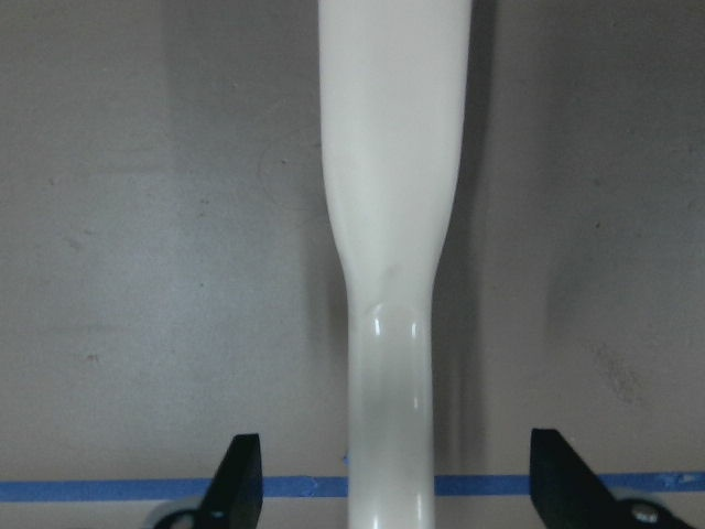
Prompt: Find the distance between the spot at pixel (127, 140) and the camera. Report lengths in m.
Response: 0.182 m

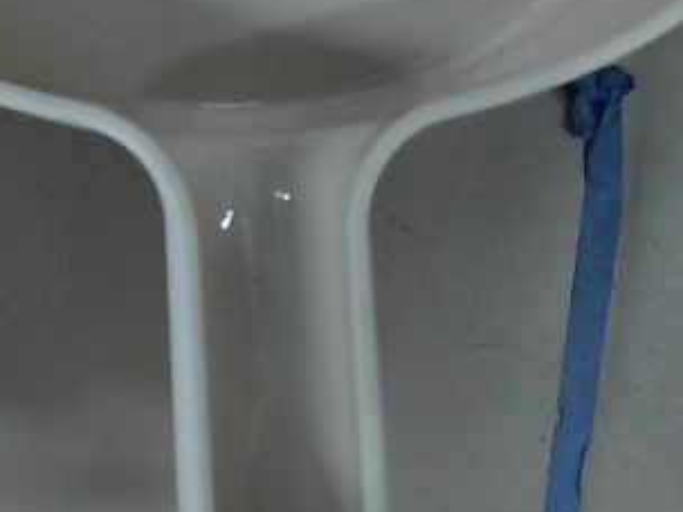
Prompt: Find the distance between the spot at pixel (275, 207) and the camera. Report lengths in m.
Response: 0.170 m

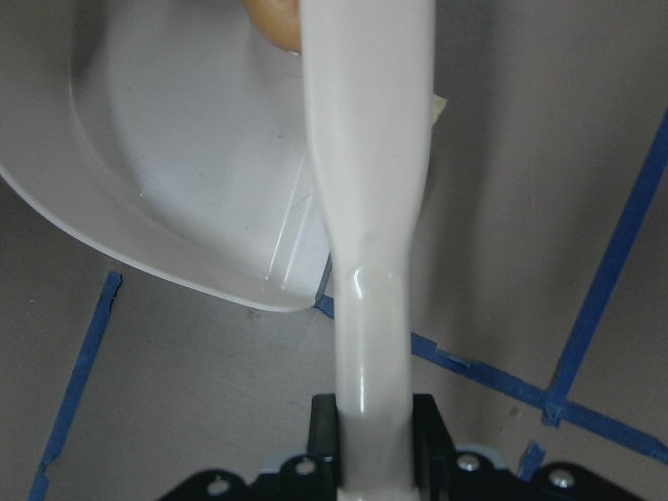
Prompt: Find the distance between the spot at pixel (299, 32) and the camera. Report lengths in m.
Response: 0.185 m

